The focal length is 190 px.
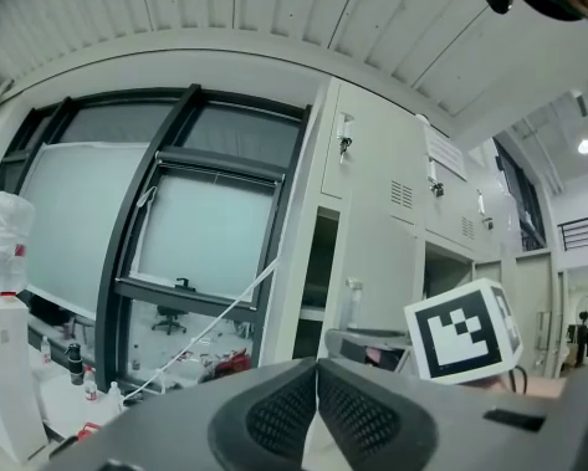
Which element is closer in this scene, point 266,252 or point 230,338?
point 266,252

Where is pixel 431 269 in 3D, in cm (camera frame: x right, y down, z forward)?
(53.0, 11.5, 60.5)

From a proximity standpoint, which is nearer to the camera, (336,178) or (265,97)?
(336,178)

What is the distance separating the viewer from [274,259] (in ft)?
3.468

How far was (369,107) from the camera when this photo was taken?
20.08 inches

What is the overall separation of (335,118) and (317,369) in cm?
54.8

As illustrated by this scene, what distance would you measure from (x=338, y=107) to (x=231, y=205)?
86.3 centimetres

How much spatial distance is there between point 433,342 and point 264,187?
4.035ft

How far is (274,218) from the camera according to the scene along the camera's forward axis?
1.125 meters

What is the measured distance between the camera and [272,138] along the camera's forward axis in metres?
1.432

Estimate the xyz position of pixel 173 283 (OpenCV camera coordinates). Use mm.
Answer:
(-708, 259, 990)

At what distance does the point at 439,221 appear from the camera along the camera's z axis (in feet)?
1.446

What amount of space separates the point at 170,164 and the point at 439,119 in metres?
2.046

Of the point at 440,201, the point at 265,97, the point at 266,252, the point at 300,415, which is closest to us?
the point at 300,415

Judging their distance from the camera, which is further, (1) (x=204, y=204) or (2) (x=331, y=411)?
(1) (x=204, y=204)

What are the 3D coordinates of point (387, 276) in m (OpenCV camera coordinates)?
(0.184, 0.078, 0.337)

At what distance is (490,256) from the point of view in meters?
0.462

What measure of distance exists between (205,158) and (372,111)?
3.282ft

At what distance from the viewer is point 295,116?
1.485 meters

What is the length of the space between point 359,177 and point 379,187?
0.056m

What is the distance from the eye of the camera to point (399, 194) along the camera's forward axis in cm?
43.4

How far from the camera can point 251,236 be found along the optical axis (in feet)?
3.707

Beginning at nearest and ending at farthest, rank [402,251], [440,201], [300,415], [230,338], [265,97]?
1. [300,415]
2. [402,251]
3. [440,201]
4. [230,338]
5. [265,97]
